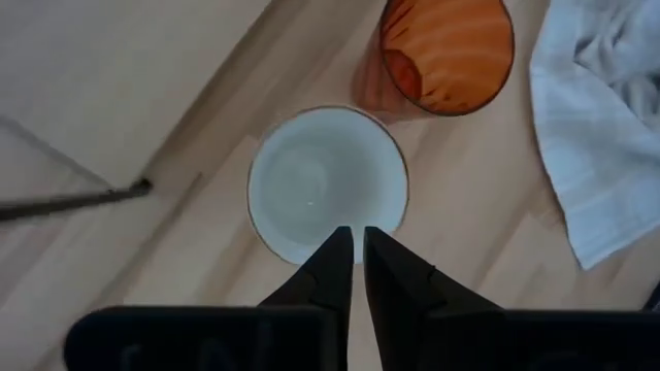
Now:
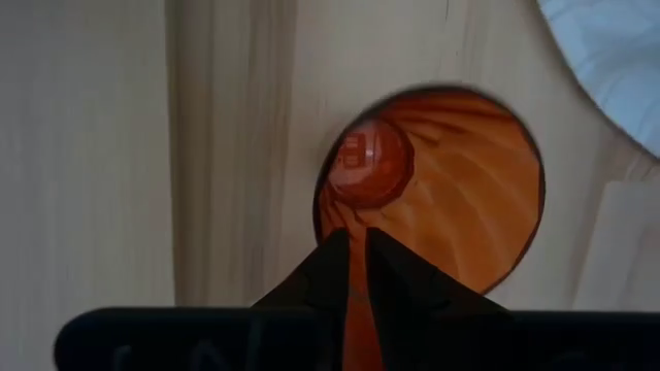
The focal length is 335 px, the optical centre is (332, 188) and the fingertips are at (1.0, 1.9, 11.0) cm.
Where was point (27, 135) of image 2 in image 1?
out of view
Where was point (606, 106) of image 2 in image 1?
[545, 155]
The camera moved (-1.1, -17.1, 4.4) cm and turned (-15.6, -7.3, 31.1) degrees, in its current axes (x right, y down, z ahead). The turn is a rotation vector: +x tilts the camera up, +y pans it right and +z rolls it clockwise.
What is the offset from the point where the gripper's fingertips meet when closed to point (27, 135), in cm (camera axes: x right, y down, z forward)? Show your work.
In image 1: out of view, so can't triangulate
Depth by eye: about 15.3 cm
Right of the camera: about -14.1 cm
Down from the camera: about -2.5 cm
From the fingertips = (right, down, depth) - fingertips = (-14.1, -2.5, 15.3) - (1.0, 1.9, 11.0) = (-15.1, -4.4, 4.3) cm
Between the fingers? no
